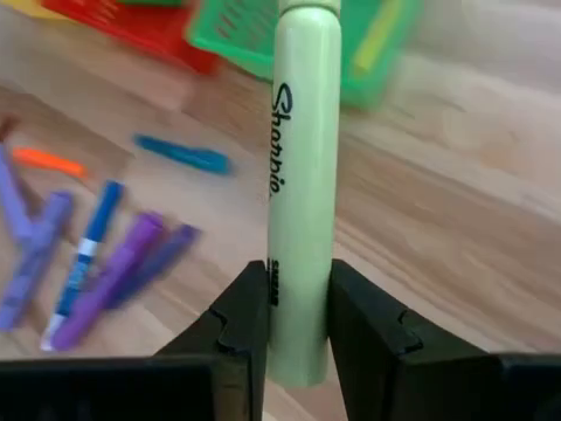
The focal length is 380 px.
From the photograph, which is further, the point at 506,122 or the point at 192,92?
the point at 192,92

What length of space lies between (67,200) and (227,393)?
302mm

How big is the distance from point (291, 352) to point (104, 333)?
0.226 meters

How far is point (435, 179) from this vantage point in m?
0.208

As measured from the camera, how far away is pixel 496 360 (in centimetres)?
3.8

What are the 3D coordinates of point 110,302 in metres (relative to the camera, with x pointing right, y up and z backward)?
(-0.121, -0.065, -0.262)

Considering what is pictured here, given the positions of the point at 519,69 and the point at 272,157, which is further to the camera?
the point at 519,69

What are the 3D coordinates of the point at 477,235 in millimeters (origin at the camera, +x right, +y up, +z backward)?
(100, -13, -196)

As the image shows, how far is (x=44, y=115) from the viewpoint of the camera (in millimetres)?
337

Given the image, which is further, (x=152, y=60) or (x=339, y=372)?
(x=152, y=60)

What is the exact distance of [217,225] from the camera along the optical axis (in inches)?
9.83

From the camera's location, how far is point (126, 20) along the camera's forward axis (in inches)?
12.43

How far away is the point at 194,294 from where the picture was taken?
24.6 cm

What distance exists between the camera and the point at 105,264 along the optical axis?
10.84 inches

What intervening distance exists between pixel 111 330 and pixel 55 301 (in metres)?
0.064

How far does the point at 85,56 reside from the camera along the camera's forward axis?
332 millimetres

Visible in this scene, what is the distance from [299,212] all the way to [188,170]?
19.6 centimetres

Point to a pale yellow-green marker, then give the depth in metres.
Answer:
(304, 176), 0.085 metres
